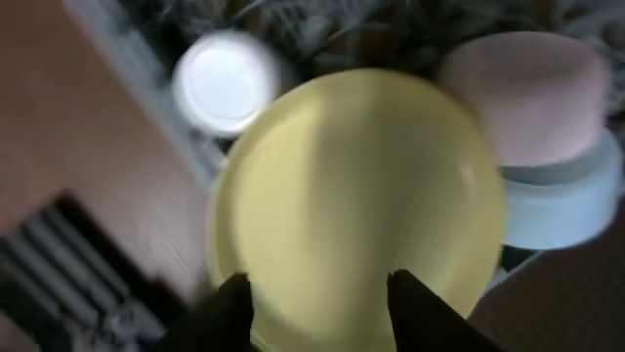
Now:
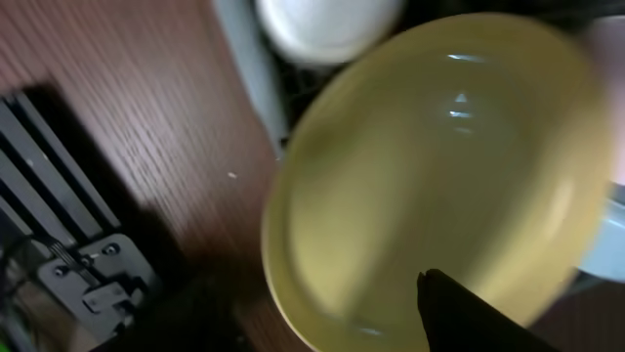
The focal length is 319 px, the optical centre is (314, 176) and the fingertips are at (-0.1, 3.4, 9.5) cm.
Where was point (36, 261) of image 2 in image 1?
[72, 336]
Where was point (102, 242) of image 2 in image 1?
[119, 312]
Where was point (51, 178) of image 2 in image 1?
[75, 266]
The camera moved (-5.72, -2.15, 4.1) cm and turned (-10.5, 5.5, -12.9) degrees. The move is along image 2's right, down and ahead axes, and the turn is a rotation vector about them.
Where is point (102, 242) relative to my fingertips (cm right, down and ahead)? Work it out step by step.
Match in image 1: (119, 312)
Lens distortion: small
Corrected for the turn = (119, 312) rotated by (10.5, -5.5, 12.9) degrees = (65, 204)
Shift in y = 204 - 242 = -38 px
Pixels from centre = 204 - 176 = 28 px
Depth = (focal length * move down - pixels from centre * move ahead) / shift = (319 * (-2.15) - 28 * 4.1) / (-38) = (-685.85 - 114.8) / (-38) = -800.65 / (-38) = 21.1 cm
Right of the camera: about -14.3 cm
Down from the camera: about 4.5 cm
From the fingertips = (right, down, depth) - fingertips = (-14.3, 4.5, 21.1) - (-0.1, 3.4, 9.5) = (-14.2, 1.1, 11.6) cm
Would closing now pinch that exact spot? no
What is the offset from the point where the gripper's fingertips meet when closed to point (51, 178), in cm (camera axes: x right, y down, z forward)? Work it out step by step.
Match in image 1: (75, 266)
Lens distortion: small
Corrected for the turn = (75, 266) rotated by (10.5, -5.5, 12.9) degrees = (20, 149)
Shift in x = 20 - 51 = -31 px
Pixels from centre = 20 - 314 = -294 px
Depth = (focal length * move right - pixels from centre * move ahead) / shift = (319 * (-5.72) - (-294) * 4.1) / (-31) = (-1824.68 - (-1205.4)) / (-31) = -619.28 / (-31) = 20.0 cm
Right of the camera: about -16.9 cm
Down from the camera: about 0.1 cm
From the fingertips = (right, down, depth) - fingertips = (-16.9, 0.1, 20.0) - (-0.1, 3.4, 9.5) = (-16.8, -3.3, 10.5) cm
Would closing now pinch that exact spot? no
